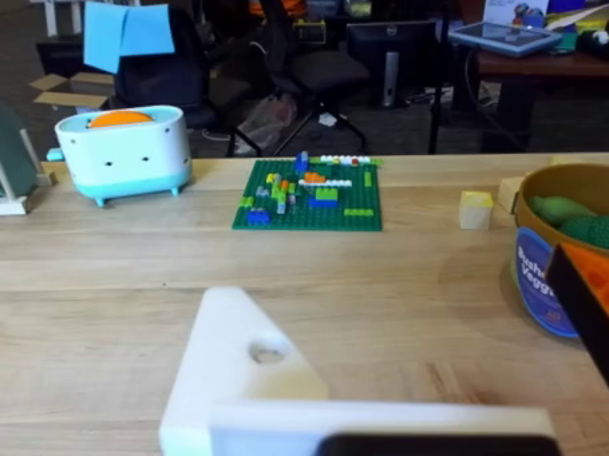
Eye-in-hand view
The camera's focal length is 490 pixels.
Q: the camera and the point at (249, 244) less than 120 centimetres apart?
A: Yes.
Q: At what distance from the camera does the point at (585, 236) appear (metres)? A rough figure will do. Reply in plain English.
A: Seen from the camera, the point at (585, 236) lies at a depth of 0.34 metres.
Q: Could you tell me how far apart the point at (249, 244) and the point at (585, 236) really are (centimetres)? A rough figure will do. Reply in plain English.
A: Straight-line distance, the point at (249, 244) to the point at (585, 236): 31 centimetres.
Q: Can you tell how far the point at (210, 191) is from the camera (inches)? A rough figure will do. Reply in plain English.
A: The range from the camera to the point at (210, 191) is 24 inches.
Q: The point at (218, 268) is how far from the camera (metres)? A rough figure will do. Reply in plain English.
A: The point at (218, 268) sits 0.47 metres from the camera.
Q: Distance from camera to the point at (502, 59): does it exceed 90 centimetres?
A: Yes.
